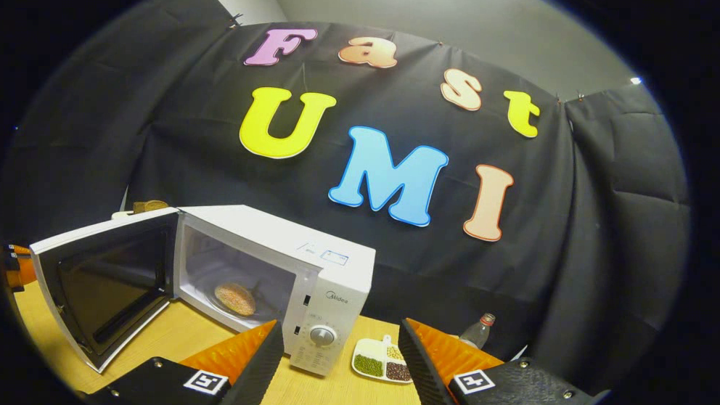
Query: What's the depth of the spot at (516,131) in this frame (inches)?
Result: approx. 29.0 in
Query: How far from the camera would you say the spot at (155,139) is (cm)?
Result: approx. 72.1 cm
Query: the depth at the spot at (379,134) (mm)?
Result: approx. 738 mm
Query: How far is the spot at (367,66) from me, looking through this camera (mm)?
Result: approx. 771 mm
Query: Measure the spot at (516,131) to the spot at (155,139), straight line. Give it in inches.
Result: approx. 60.4 in
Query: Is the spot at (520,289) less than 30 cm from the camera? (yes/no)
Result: no
